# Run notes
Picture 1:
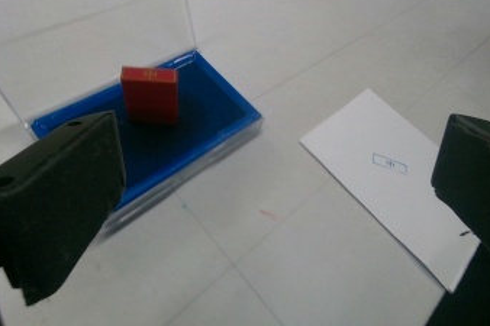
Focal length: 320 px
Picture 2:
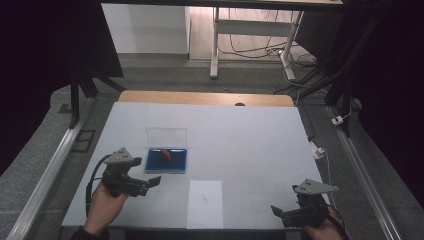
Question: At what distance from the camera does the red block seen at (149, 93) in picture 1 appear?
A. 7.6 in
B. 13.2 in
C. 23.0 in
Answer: A. 7.6 in

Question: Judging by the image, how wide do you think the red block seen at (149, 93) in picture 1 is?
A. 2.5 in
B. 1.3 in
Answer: B. 1.3 in

